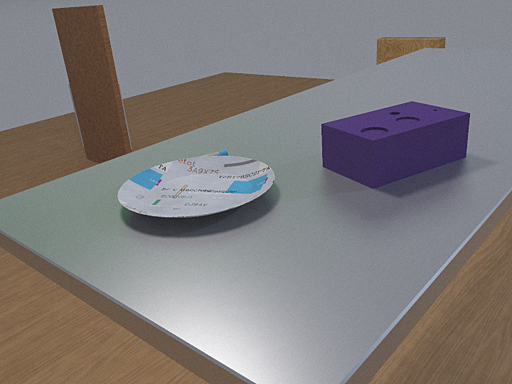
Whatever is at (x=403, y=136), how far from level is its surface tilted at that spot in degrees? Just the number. 89
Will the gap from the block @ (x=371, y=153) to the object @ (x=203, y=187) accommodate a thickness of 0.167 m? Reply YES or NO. NO
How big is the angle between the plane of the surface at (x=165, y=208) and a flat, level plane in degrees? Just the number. 0
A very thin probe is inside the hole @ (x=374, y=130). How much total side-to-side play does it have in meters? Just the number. 0.035
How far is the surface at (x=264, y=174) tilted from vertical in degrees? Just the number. 63
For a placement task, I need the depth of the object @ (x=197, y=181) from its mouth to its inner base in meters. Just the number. 0.015
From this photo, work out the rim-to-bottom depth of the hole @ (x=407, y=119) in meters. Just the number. 0.003
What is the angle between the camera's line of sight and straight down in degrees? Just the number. 67
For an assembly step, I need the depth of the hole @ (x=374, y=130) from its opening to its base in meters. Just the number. 0.004
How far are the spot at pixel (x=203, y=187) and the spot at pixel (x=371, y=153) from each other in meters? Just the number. 0.223
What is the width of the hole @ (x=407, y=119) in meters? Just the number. 0.032
